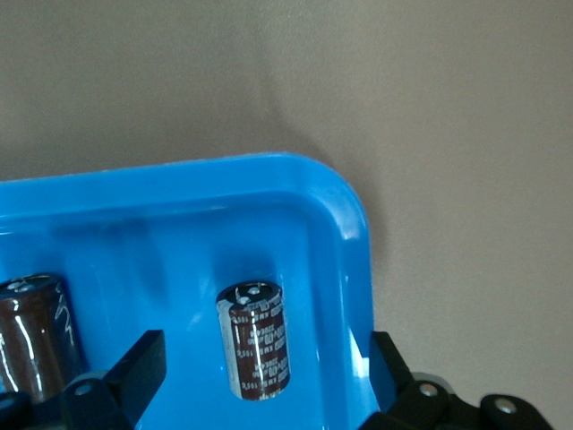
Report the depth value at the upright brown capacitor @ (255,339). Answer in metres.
0.146

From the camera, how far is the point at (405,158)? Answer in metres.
0.163

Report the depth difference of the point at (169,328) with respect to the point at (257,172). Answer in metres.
0.047

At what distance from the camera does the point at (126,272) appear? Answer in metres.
0.170

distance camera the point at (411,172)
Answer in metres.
0.164

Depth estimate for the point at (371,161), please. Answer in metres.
0.163

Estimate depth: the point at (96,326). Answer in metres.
0.176

